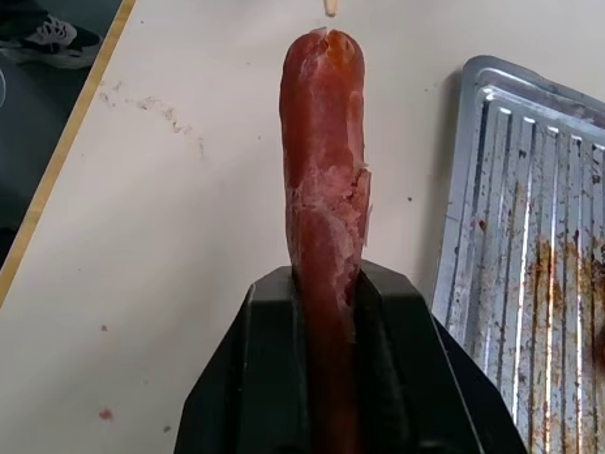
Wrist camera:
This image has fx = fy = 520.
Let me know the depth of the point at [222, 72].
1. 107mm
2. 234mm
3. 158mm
2
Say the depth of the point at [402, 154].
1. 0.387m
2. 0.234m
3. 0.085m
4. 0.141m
2
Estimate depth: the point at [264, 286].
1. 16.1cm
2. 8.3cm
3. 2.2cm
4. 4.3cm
2
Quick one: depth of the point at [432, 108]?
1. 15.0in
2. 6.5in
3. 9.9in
3
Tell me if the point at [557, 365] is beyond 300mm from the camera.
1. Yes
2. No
2
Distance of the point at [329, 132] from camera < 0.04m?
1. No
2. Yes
1
